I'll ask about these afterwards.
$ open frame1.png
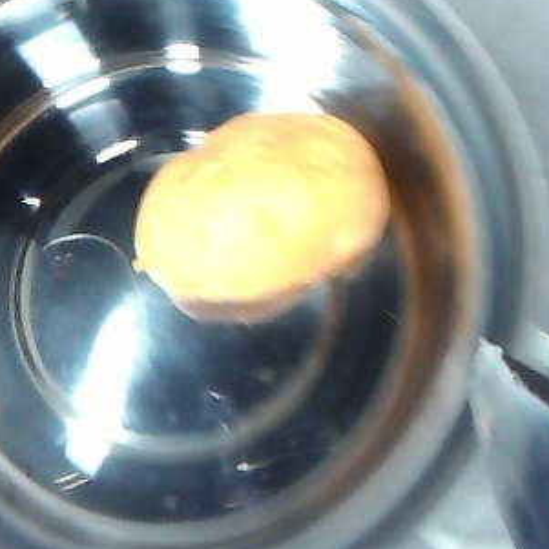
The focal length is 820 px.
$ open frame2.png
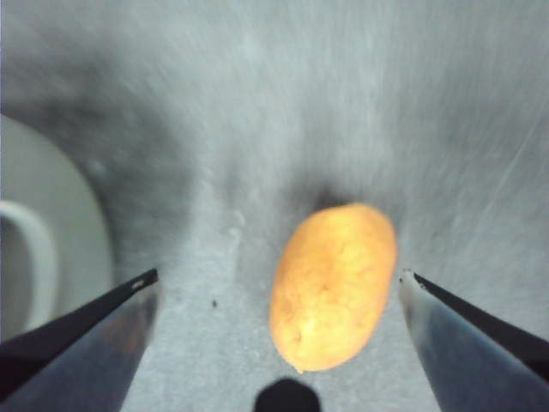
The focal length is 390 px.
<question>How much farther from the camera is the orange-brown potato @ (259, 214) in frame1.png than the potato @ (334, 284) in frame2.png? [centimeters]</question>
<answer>8.6 centimetres</answer>
